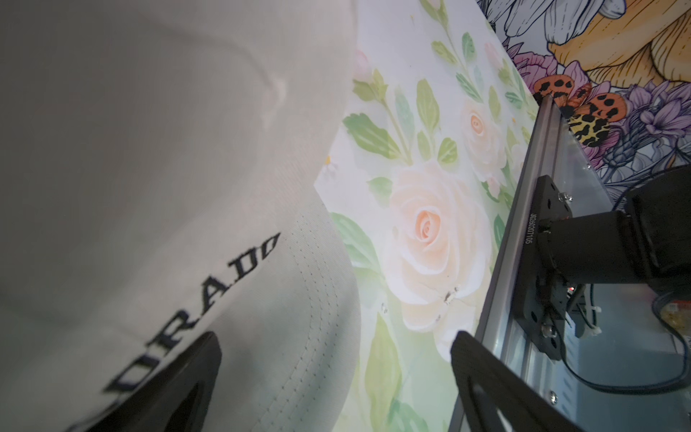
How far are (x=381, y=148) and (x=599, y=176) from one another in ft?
1.763

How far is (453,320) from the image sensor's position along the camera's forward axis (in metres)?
0.178

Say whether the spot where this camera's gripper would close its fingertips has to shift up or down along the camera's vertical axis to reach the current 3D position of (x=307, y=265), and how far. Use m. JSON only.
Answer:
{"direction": "up", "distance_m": 0.022}

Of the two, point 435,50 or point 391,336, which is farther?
point 435,50

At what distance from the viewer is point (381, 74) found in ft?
0.663

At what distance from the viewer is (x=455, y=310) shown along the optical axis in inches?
7.15

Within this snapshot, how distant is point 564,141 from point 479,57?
0.734 ft

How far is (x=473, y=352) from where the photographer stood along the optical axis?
0.085 metres

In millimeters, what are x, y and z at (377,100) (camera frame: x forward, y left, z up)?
(192, -31, 80)

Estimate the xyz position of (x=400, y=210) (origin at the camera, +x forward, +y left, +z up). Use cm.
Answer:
(17.7, -4.5, -0.1)

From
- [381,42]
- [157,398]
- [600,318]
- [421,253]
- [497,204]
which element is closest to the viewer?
[157,398]

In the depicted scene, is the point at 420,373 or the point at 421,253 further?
the point at 421,253

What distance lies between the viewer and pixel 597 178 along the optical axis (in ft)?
1.474

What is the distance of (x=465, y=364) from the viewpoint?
0.090 metres

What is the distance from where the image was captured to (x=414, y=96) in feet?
0.719

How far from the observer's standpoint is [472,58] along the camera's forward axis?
0.987 ft

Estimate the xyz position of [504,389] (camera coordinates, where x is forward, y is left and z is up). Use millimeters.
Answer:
(71, -49, -50)

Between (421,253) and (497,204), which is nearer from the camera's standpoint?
(421,253)

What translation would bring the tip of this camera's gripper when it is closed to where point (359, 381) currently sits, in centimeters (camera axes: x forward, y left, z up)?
(3.5, -1.1, -3.7)

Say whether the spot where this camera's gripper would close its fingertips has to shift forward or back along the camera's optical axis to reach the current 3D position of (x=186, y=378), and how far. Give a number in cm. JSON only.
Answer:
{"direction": "back", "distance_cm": 2.5}

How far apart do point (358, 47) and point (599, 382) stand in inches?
16.07

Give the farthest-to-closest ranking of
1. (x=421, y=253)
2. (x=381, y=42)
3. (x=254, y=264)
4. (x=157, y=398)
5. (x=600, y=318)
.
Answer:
(x=600, y=318), (x=381, y=42), (x=421, y=253), (x=254, y=264), (x=157, y=398)

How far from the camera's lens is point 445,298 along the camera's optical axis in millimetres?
179

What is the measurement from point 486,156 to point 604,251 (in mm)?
125

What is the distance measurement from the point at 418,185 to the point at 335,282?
10.5 cm

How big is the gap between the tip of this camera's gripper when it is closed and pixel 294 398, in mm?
39

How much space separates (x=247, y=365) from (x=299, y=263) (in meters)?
0.047
